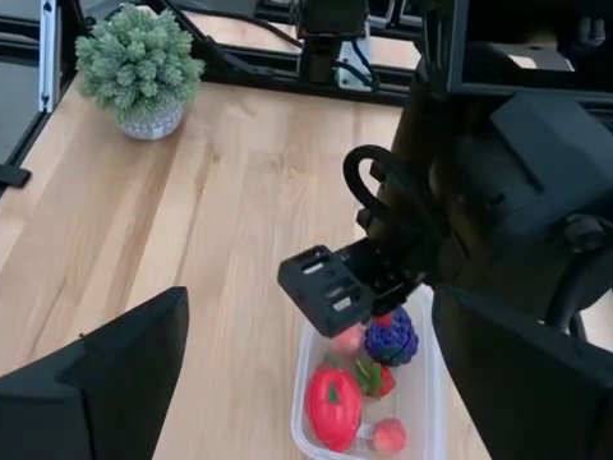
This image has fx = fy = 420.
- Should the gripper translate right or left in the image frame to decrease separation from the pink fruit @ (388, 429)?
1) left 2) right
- 2)
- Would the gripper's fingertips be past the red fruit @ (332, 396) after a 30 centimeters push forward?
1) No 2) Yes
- 2)
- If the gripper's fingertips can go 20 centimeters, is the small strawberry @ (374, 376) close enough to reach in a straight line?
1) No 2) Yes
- 1)
